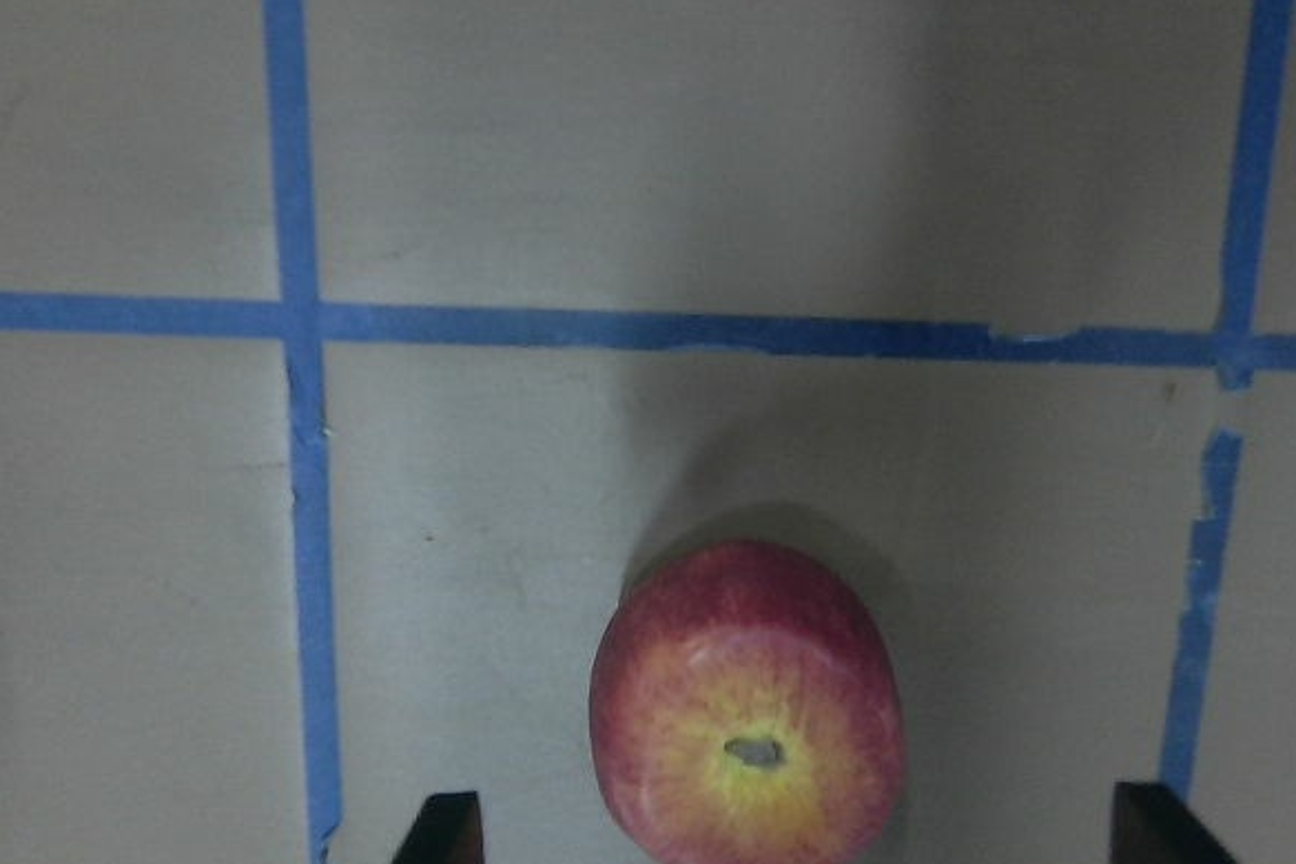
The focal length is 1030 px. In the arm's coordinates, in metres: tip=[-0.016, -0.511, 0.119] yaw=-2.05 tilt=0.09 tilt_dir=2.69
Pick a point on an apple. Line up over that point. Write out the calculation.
Apple: pixel (745, 707)
Going straight down, the gripper lands at: (769, 651)
Offset right in the image ~ -0.006 m
Offset up in the image ~ -0.012 m
Image right, in the arm's axes = (cos(yaw), sin(yaw)) = (cos(-2.05), sin(-2.05)) = (-0.461, -0.887)
Image up, in the arm's axes = (-sin(yaw), cos(yaw)) = (0.887, -0.461)
Move = offset right * image right + offset up * image up = -0.006 * (-0.461, -0.887) + (-0.012) * (0.887, -0.461) = (-0.008, 0.011) m
Target = tip + move = (-0.016, -0.511) + (-0.008, 0.011) = (-0.024, -0.500) m
Length of the move = sqrt((-0.008)**2 + 0.011**2) = 0.014 m
Lined up to begin with (within 0.02 m)? 0.014 < 0.02, so yes
